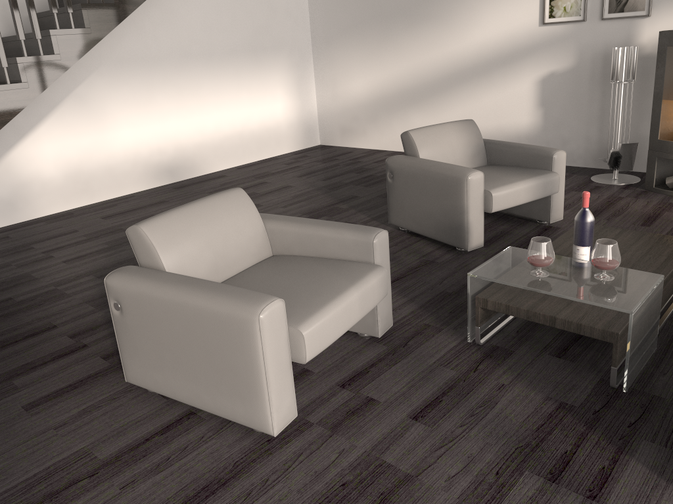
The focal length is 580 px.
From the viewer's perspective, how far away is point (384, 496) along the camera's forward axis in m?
1.82

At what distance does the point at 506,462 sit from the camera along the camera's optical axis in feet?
6.31

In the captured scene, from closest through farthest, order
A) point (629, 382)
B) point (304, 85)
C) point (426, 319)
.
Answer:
point (629, 382) → point (426, 319) → point (304, 85)

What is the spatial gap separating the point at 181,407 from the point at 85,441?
365 mm

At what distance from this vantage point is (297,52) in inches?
293

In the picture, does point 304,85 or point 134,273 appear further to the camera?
point 304,85

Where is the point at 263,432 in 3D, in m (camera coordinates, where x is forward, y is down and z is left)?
(2.16, 0.76, 0.27)

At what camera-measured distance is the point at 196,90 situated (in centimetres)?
643

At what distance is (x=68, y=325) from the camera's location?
317 centimetres

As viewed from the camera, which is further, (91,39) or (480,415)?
(91,39)

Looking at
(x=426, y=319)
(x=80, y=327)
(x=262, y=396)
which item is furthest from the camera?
(x=80, y=327)

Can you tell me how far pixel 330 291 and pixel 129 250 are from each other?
250 centimetres

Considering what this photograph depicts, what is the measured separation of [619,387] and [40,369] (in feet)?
8.31

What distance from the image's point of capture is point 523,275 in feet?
8.15

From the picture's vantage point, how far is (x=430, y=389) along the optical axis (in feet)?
7.70

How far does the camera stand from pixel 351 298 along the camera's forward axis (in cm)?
230

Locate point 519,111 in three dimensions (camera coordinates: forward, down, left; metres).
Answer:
(5.95, -1.21, -1.87)

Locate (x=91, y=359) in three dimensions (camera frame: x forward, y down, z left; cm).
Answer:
(278, 62, 117)

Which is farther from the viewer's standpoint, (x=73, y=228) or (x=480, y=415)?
(x=73, y=228)

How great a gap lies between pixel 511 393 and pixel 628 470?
51cm

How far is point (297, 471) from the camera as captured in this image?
1.96 meters

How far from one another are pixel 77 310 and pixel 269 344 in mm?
1848

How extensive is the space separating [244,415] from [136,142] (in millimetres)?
4533
